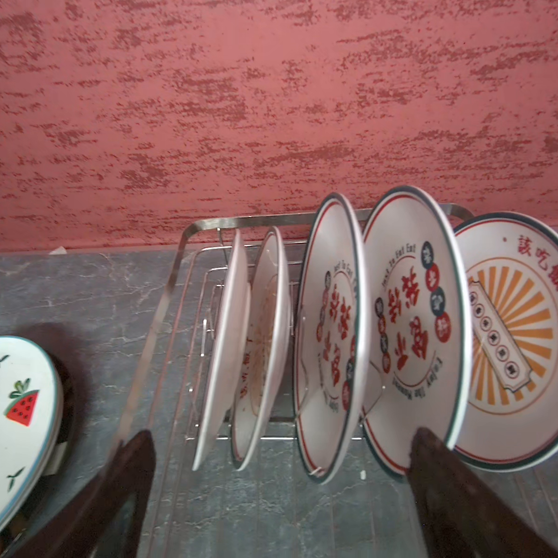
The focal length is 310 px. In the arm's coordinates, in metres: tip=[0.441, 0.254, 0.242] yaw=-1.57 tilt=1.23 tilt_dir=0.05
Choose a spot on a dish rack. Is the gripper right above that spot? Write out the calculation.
Dish rack: at (219, 510)
Going straight down, the gripper lands at: (314, 540)
Offset right in the image ≈ -0.082 m
Offset up in the image ≈ 0.019 m
Image right, in the arm's axes = (cos(yaw), sin(yaw)) = (cos(-1.57), sin(-1.57)) = (0.001, -1.000)
Image up, in the arm's axes = (-sin(yaw), cos(yaw)) = (1.000, 0.001)
Move = offset right × image right + offset up × image up = -0.082 × (0.001, -1.000) + 0.019 × (1.000, 0.001) = (0.019, 0.082) m
New position = tip + move = (0.441, 0.254) + (0.019, 0.082) = (0.460, 0.336) m
Distance to move = √(0.019² + 0.082²) = 0.084 m
Lined up (within 0.02 m)? 0.084 ≥ 0.02, so no
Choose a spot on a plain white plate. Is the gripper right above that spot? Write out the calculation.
Plain white plate: at (235, 297)
Going straight down, the gripper lands at: (314, 540)
Offset right in the image ≈ -0.035 m
Offset up in the image ≈ 0.096 m
Image right, in the arm's axes = (cos(yaw), sin(yaw)) = (cos(-1.57), sin(-1.57)) = (0.001, -1.000)
Image up, in the arm's axes = (-sin(yaw), cos(yaw)) = (1.000, 0.001)
Move = offset right × image right + offset up × image up = -0.035 × (0.001, -1.000) + 0.096 × (1.000, 0.001) = (0.096, 0.035) m
New position = tip + move = (0.441, 0.254) + (0.096, 0.035) = (0.537, 0.289) m
Distance to move = √(0.096² + 0.035²) = 0.102 m
Lined up (within 0.02 m)? 0.102 ≥ 0.02, so no
